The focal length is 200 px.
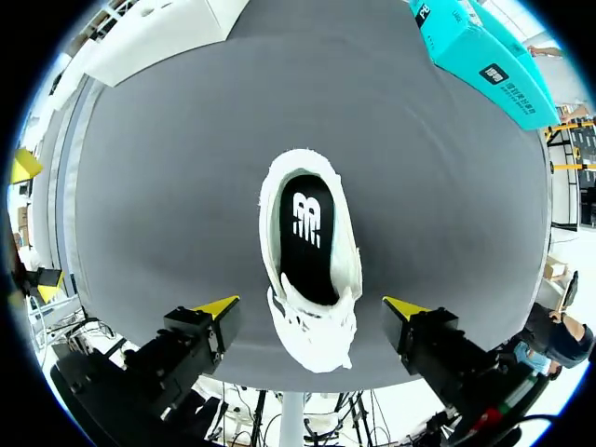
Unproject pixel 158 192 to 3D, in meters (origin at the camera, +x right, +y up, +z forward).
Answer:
(-0.242, 0.058, 0.236)

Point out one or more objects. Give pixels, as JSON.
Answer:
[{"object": "shoe", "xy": [312, 280]}]

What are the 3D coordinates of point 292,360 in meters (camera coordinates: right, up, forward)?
(-0.033, -0.226, 0.280)

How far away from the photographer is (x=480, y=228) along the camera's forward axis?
265mm

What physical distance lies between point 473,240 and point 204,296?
1.544 feet

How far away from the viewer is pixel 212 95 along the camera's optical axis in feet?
0.721

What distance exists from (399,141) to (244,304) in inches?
13.00

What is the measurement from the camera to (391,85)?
22.8cm

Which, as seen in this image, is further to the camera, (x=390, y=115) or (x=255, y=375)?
(x=255, y=375)

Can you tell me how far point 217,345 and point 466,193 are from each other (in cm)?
37.7

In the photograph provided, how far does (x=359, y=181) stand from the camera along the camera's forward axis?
246 mm

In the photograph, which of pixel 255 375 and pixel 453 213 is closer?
pixel 453 213

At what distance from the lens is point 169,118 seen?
22.0 centimetres

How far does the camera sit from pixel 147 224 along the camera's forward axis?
241mm

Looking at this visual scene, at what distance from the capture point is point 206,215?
0.800 ft

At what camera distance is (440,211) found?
257mm

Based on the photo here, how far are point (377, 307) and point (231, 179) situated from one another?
11.11 inches

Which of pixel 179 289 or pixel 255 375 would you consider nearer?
pixel 179 289
